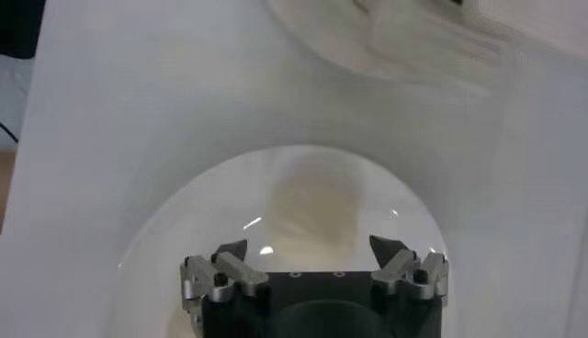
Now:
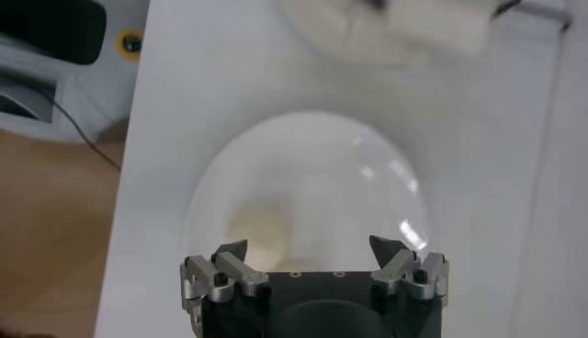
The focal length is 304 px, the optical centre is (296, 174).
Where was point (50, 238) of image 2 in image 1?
out of view
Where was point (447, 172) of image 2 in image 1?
[480, 218]
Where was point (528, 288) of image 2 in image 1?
out of view
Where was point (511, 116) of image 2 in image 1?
[558, 144]
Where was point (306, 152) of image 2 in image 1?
[293, 197]
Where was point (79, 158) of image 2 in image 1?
hidden
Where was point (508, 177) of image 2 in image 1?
[553, 223]
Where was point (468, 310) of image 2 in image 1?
out of view
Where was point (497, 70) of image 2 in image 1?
[543, 84]
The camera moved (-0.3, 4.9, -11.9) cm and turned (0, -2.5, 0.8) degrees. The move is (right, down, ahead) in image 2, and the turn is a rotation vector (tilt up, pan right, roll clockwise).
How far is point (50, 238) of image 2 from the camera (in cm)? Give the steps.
Match in image 1: out of view, so can't triangulate
Estimated depth ≈ 103.3 cm
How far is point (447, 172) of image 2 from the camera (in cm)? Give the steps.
Match in image 1: (480, 218)
Lens distortion: small
Corrected for the turn = (480, 218) rotated by (0, 2.5, -0.8) degrees = (499, 216)
Disparity in x = 499 − 447 = 52 px
Pixels from centre = 499 − 296 = 203 px
Depth = (focal length × move right − pixels from centre × move ahead) / disparity = (304 × (-0.3) − 203 × (-11.9)) / 52 = (-91.2 − (-2415.7)) / 52 = 2324.5 / 52 = 44.7 cm
